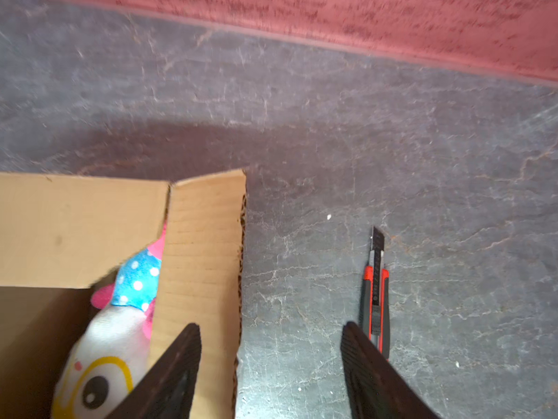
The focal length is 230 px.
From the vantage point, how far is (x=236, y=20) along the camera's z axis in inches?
15.83

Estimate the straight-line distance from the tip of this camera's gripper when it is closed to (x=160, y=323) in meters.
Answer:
0.078

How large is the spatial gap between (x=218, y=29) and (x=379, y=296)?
18.18 inches

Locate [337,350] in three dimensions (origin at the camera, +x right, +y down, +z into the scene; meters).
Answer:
(0.072, 0.162, 0.301)

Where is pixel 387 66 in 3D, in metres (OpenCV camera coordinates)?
(0.186, -0.231, 0.410)

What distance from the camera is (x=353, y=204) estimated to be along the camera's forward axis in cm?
34.6

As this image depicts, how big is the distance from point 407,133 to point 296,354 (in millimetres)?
346

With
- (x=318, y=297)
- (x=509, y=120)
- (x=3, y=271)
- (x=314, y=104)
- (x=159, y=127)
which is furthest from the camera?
(x=509, y=120)

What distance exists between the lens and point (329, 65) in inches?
15.66

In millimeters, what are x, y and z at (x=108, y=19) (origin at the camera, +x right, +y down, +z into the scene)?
(-284, -297, 371)

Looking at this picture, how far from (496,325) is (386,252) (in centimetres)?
16.5

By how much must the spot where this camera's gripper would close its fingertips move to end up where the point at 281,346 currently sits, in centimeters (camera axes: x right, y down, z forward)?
(0.8, 10.9, 19.8)

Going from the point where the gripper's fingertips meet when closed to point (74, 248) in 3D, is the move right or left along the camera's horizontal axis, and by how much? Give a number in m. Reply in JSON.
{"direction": "left", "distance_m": 0.119}

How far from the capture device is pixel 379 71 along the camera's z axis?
1.331 feet

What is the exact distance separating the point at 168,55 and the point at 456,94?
48.6 centimetres

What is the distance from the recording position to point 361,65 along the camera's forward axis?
0.405 m

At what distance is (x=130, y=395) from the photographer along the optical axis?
6.3 cm

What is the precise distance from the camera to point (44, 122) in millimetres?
321

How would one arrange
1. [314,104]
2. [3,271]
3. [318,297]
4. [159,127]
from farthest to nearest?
[314,104] > [159,127] > [318,297] > [3,271]

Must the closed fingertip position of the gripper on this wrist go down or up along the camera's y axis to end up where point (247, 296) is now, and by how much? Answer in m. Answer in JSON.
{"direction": "down", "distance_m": 0.055}

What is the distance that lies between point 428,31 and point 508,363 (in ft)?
1.543

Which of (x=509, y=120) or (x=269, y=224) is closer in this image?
(x=269, y=224)

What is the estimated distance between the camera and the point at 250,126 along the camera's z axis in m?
0.356

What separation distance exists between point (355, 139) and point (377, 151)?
3.6 cm

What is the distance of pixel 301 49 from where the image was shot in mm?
399

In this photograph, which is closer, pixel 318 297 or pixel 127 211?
pixel 127 211

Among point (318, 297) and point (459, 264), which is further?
point (459, 264)
